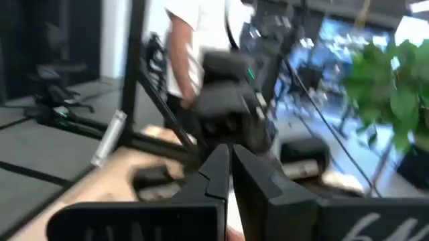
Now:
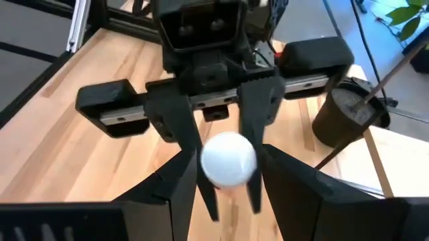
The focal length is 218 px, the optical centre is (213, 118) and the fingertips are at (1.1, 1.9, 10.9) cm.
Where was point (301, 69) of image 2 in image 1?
[294, 157]
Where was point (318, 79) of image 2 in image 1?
[310, 167]
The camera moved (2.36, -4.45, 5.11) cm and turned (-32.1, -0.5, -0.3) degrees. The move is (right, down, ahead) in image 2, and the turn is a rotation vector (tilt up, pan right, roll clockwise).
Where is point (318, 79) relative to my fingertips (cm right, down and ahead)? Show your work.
In image 1: (310, 167)
Lens distortion: small
With the camera's turn undone = (310, 167) rotated by (32.1, 0.5, 0.3) degrees = (316, 42)
Parallax in y = 42 - 79 = -37 px
Pixels from centre = 42 - 118 = -76 px
Depth = (focal length · move down - pixels from centre · move ahead) / parallax = (218 · (-4.45) - (-76) · 5.11) / (-37) = (-970.1 - (-388.36)) / (-37) = -581.74 / (-37) = 15.7 cm
Right of the camera = (x - centre x) · depth / focal length = (318 - 213) · 15.7 / 218 = 7.6 cm
Down from the camera = (y - centre y) · depth / focal length = (79 - 118) · 15.7 / 218 = -2.8 cm
From the fingertips = (right, down, depth) - fingertips = (7.6, -2.8, 15.7) - (1.1, 1.9, 10.9) = (6.5, -4.7, 4.8) cm
If I closed now, would that point be between the fingertips? no
